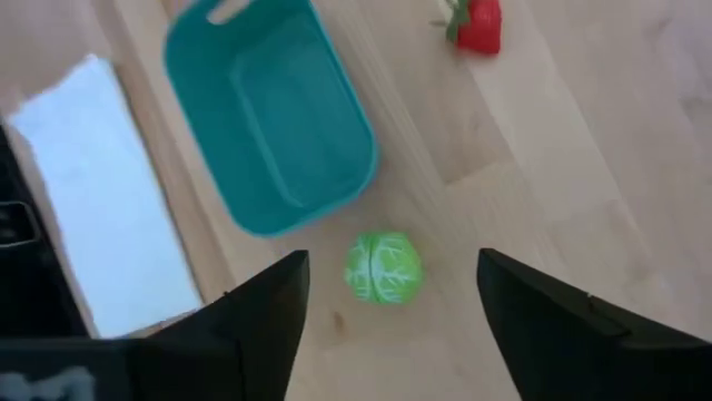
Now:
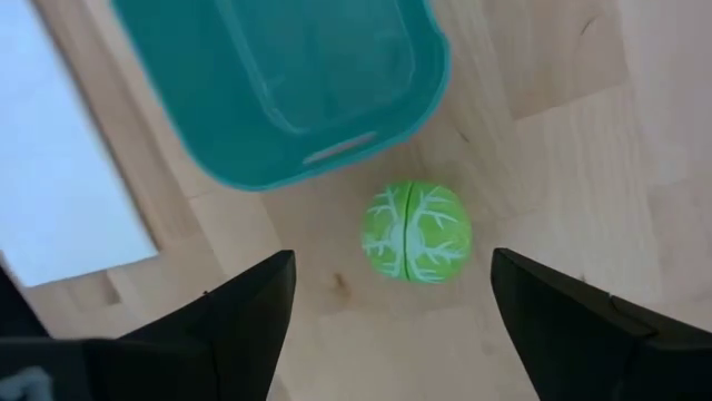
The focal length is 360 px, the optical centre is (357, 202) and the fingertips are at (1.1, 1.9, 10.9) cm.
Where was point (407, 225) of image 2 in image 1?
[371, 257]
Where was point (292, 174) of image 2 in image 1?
[292, 224]
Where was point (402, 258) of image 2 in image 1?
[370, 282]
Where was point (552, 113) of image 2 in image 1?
[467, 179]
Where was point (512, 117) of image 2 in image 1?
[443, 184]
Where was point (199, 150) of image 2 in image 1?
[236, 210]
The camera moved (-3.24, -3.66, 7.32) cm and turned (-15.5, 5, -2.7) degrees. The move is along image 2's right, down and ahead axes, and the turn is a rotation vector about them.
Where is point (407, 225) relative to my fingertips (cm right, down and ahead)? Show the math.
Same point in image 1: (371, 257)
Lens distortion: small
Corrected for the turn = (371, 257) rotated by (15.5, -5, 2.7) degrees = (339, 159)
Shift in x = 339 - 407 = -68 px
Pixels from centre = 339 - 357 = -18 px
Depth = (focal length × move right - pixels from centre × move ahead) / shift = (360 × (-3.24) - (-18) × 7.32) / (-68) = (-1166.4 - (-131.76)) / (-68) = -1034.64 / (-68) = 15.2 cm
Right of the camera = (x - centre x) × depth / focal length = (407 - 357) × 15.2 / 360 = 2.1 cm
Down from the camera = (y - centre y) × depth / focal length = (225 - 202) × 15.2 / 360 = 1.0 cm
Offset = (right, down, depth) - fingertips = (2.1, 1.0, 15.2) - (1.1, 1.9, 10.9) = (1.0, -0.9, 4.3) cm
Would the fingertips close on that exact spot? no
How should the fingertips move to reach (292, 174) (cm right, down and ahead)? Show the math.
Same point in image 1: (292, 224)
Lens distortion: small
Corrected for the turn = (292, 224) rotated by (15.5, -5, 2.7) degrees = (258, 121)
Shift in y = 121 - 174 = -53 px
Pixels from centre = 121 - 202 = -81 px
Depth = (focal length × move down - pixels from centre × move ahead) / shift = (360 × (-3.66) - (-81) × 7.32) / (-53) = (-1317.6 - (-592.92)) / (-53) = -724.68 / (-53) = 13.7 cm
Right of the camera = (x - centre x) × depth / focal length = (292 - 357) × 13.7 / 360 = -2.5 cm
Down from the camera = (y - centre y) × depth / focal length = (174 - 202) × 13.7 / 360 = -1.1 cm
Offset = (right, down, depth) - fingertips = (-2.5, -1.1, 13.7) - (1.1, 1.9, 10.9) = (-3.6, -3.0, 2.8) cm
Would the fingertips close on that exact spot? no
